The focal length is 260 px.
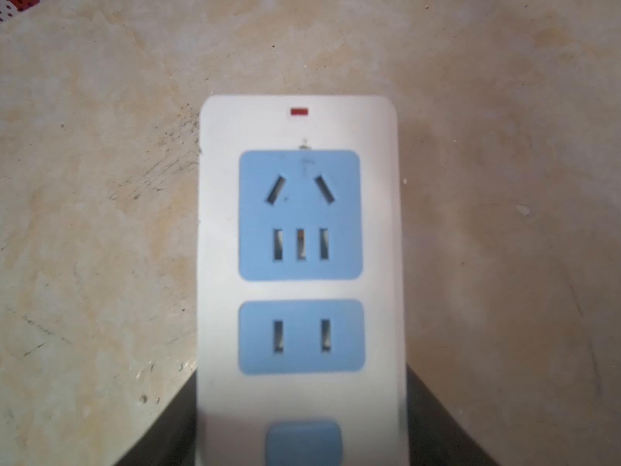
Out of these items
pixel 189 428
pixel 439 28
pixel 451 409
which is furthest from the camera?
pixel 439 28

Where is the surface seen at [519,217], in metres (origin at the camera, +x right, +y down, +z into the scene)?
(0.114, -0.008, 0.147)

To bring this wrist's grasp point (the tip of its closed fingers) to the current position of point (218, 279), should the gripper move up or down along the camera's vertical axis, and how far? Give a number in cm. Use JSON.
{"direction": "up", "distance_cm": 3.8}

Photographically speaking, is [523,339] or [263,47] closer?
[523,339]

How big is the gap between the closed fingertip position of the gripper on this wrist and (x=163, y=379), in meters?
0.090

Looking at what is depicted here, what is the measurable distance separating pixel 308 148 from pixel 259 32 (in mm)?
163

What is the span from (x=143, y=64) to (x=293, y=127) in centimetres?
18.5

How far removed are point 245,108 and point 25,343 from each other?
0.190m

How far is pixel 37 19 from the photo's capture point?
204 millimetres

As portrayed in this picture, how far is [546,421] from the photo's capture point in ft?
0.413

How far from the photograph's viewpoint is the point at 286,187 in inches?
2.90

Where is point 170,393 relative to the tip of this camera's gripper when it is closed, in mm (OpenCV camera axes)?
(-71, 30, 41)

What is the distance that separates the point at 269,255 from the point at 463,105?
16.0 centimetres

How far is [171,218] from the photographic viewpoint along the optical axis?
158 millimetres

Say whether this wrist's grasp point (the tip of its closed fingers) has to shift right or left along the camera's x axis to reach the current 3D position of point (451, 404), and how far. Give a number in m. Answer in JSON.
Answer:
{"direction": "right", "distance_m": 0.071}

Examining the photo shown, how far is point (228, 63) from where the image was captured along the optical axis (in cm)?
18.2

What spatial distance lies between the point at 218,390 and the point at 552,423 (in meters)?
0.153

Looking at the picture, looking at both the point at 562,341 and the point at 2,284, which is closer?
the point at 562,341

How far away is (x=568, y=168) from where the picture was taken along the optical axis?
15.2cm

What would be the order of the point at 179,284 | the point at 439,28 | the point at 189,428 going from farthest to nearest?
the point at 439,28 → the point at 179,284 → the point at 189,428

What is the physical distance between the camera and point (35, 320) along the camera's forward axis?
0.149 metres

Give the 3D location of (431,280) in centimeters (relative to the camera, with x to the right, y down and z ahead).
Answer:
(6.4, 2.3, 14.2)

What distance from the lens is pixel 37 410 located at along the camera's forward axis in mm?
138

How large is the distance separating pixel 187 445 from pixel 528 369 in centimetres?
15.1

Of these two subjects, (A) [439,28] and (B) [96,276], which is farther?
(A) [439,28]

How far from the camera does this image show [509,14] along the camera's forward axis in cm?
17.6

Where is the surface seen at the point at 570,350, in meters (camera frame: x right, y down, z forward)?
(0.125, 0.053, 0.132)
